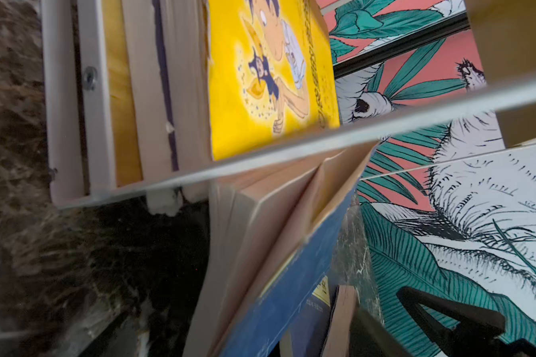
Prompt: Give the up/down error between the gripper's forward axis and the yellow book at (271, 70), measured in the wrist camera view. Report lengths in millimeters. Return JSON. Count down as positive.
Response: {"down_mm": -70}

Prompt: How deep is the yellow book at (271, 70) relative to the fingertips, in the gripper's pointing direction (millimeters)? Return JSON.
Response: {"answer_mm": 75}

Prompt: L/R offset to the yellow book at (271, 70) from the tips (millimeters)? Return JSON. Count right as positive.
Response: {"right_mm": 17}

